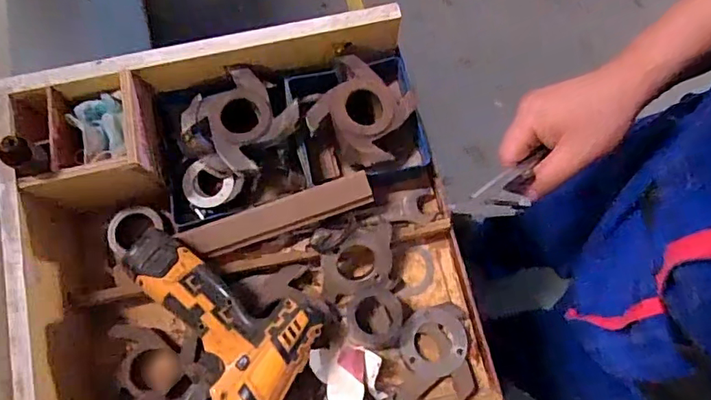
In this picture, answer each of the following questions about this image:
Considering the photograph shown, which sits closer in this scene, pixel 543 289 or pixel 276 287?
pixel 276 287

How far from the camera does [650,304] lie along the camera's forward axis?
42.3 centimetres

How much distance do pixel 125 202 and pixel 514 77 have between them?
4.122ft

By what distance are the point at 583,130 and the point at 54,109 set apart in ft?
1.612

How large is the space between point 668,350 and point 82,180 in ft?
1.738

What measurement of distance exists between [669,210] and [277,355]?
33.8 cm

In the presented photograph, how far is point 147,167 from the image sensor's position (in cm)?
50.6

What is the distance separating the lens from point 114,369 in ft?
1.706

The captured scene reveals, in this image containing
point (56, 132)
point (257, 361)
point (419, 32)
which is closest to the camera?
point (257, 361)

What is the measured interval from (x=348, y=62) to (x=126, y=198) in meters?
0.279

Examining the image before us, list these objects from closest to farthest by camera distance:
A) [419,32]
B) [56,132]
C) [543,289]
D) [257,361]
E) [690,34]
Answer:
1. [690,34]
2. [257,361]
3. [56,132]
4. [543,289]
5. [419,32]

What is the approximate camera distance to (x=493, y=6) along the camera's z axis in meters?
1.474

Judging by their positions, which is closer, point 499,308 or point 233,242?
point 233,242

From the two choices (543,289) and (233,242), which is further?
(543,289)

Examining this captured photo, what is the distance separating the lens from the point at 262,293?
54.2 cm

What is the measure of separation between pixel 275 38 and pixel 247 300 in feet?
0.880

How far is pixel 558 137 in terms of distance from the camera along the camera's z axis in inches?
17.04

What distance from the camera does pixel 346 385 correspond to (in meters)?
0.509

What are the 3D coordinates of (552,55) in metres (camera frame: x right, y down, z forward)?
(0.578, -0.425, 1.533)

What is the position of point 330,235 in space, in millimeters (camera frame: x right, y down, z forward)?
(-25, 36, 531)

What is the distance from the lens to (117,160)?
1.633ft

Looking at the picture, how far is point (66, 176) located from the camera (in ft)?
1.598

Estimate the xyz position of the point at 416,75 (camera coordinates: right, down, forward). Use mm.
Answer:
(171, -351, 1470)
